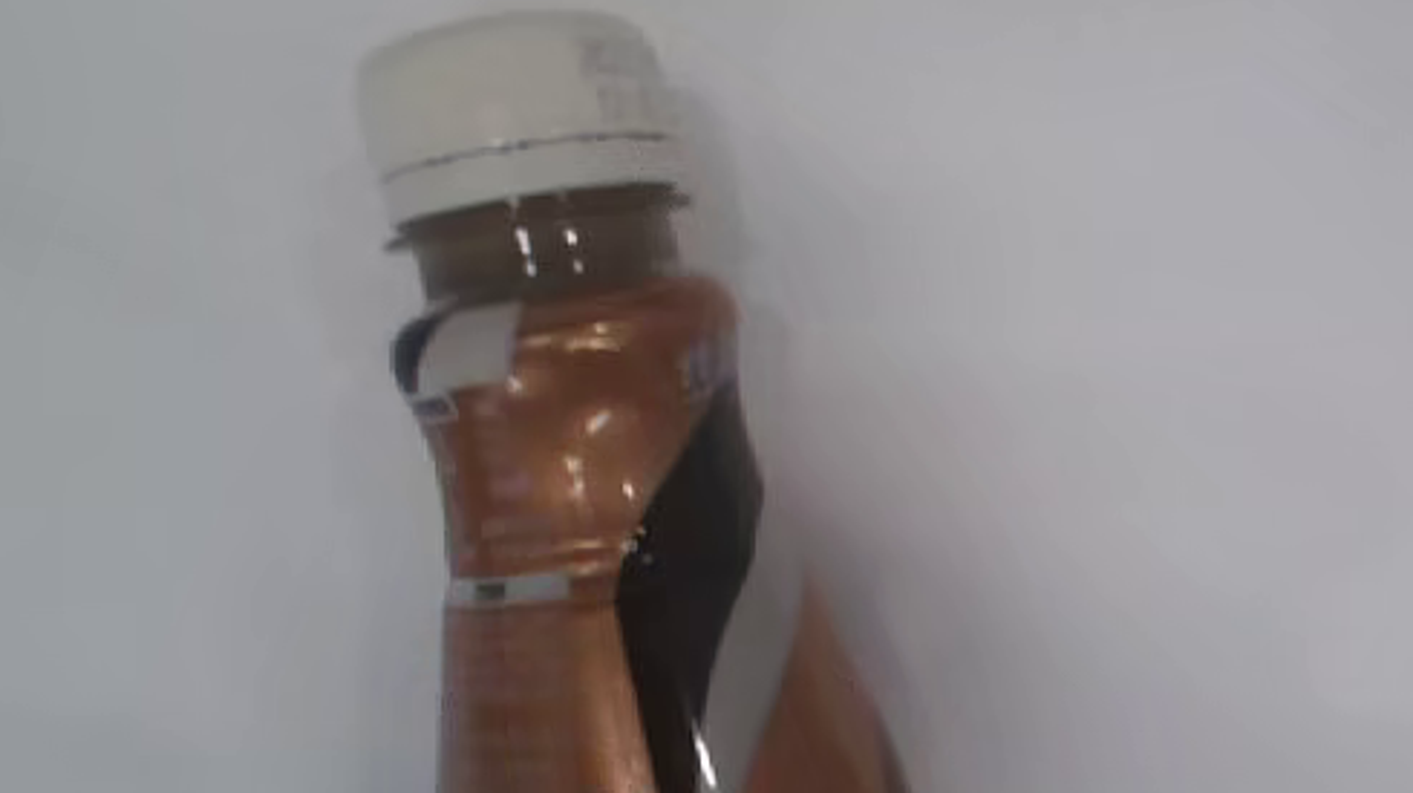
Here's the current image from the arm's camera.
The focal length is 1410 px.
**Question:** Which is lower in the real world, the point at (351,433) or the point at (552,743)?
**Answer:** the point at (351,433)

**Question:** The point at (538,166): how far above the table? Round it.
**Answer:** approx. 4 centimetres

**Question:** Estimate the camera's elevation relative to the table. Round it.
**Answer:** approx. 19 centimetres

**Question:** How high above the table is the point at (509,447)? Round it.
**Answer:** approx. 4 centimetres

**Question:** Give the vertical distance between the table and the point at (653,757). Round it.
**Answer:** approx. 5 centimetres

